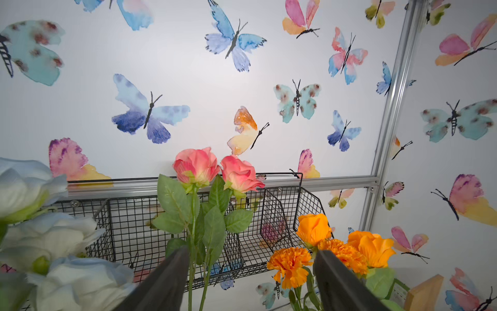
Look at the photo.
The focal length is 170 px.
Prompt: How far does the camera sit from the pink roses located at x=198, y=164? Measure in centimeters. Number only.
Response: 28

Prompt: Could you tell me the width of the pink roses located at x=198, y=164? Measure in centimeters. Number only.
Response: 6

